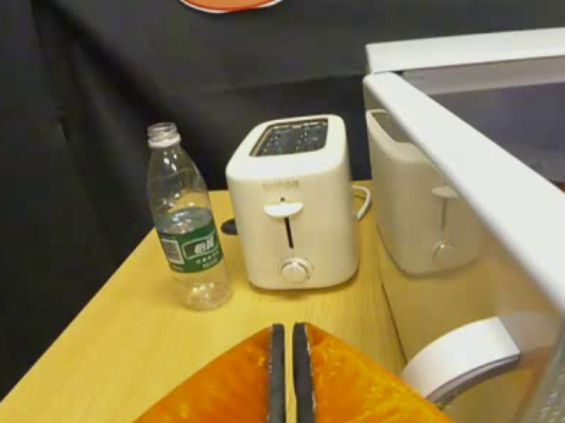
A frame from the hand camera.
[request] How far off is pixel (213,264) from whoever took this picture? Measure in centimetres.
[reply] 45.2 cm
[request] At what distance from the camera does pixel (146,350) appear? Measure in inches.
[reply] 16.3 in
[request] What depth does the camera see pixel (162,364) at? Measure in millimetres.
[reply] 392 mm
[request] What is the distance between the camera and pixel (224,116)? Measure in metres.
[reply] 0.773 m
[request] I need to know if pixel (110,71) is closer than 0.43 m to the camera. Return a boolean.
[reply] false
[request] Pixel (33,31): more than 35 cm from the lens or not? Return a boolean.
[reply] true
